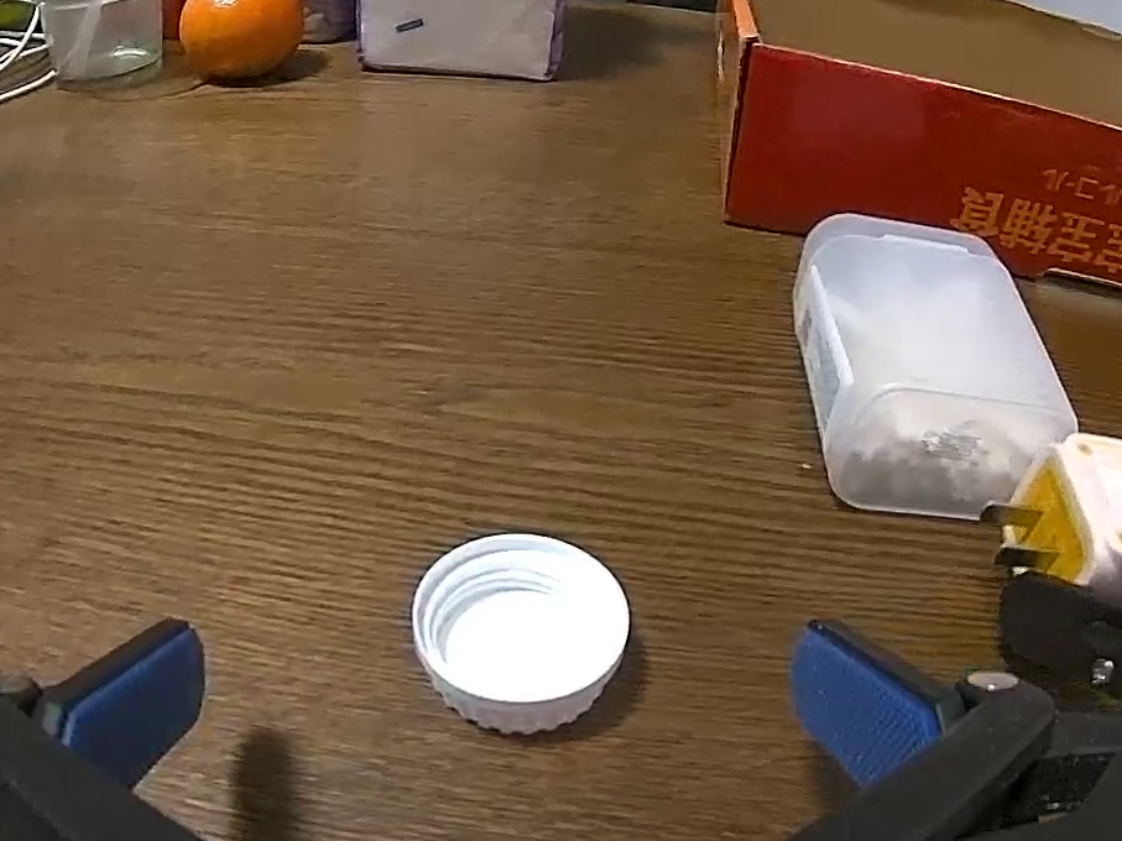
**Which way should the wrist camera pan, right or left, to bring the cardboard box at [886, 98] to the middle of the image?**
right

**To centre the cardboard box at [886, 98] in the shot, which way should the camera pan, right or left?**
right

